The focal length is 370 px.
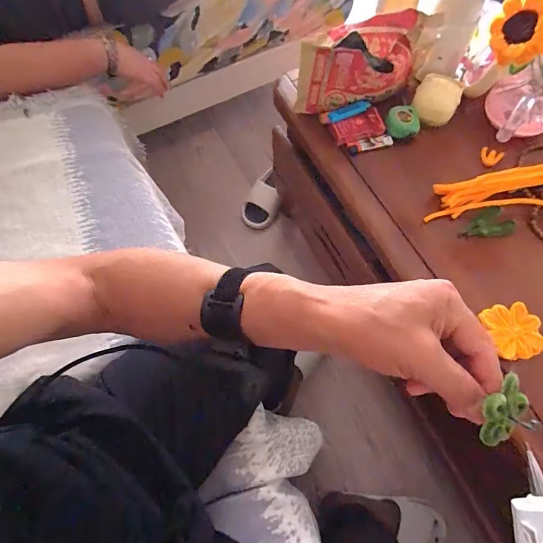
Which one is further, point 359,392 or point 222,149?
point 222,149

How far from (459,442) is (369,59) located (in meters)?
0.794

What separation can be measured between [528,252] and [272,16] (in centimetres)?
95.6

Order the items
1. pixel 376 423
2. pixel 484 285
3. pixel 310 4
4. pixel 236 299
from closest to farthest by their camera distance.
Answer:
pixel 236 299 < pixel 484 285 < pixel 376 423 < pixel 310 4

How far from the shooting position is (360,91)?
0.677m

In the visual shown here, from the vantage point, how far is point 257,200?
1128mm

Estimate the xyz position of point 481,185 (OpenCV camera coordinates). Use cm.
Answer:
(34.3, -14.0, 60.7)

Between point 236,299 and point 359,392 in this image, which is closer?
point 236,299

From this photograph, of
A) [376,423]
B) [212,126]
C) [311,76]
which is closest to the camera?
[311,76]

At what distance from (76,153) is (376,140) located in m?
0.553

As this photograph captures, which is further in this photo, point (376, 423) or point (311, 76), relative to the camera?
point (376, 423)

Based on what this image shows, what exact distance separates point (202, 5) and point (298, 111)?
0.539 meters

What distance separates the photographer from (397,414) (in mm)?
886

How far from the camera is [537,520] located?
0.196 metres

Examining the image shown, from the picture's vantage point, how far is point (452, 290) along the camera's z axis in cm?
26.0

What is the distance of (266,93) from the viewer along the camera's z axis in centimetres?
125.6

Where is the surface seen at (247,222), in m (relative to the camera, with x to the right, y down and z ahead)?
(-0.074, -0.149, 1.139)

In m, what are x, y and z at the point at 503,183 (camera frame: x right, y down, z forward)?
(0.376, -0.142, 0.603)

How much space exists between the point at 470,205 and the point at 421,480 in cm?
61.6

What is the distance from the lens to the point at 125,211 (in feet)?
2.133

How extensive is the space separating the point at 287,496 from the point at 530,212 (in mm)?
584

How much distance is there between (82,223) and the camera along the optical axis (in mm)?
628

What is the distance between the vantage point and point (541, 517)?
0.196 m
